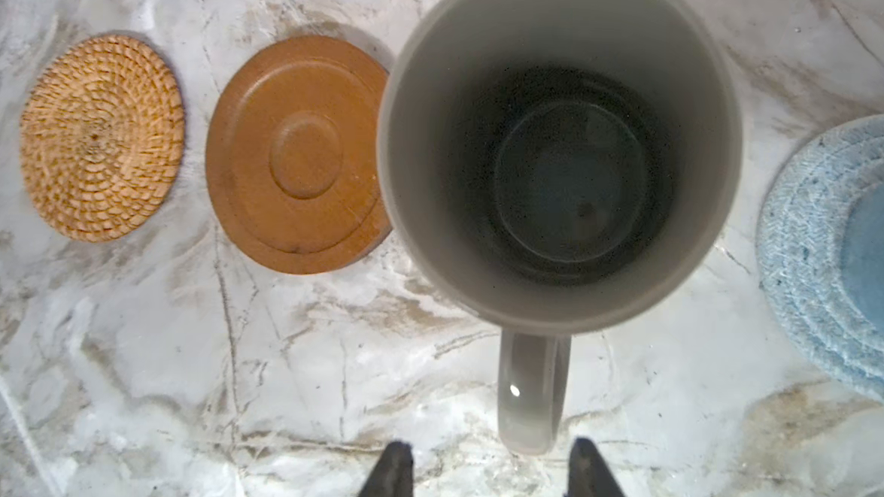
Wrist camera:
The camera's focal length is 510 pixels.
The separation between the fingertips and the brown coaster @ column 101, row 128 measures 29.3 cm.
